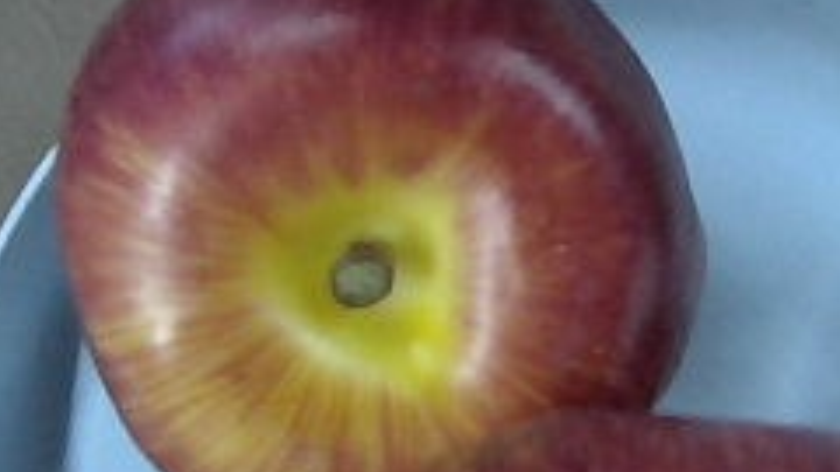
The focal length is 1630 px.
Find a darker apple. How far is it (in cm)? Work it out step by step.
Location: (379, 225)
Edges: (89, 335), (642, 64)
Size in the image = sqrt((642 - 89)^2 + (335 - 64)^2) = 616 px
True size: about 6.8 cm
Distance = focal length * true size / size in the image = 1630 * 6.8 / 616 = 18.0 cm
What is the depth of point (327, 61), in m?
0.171
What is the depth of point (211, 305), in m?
0.172
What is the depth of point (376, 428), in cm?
17.2
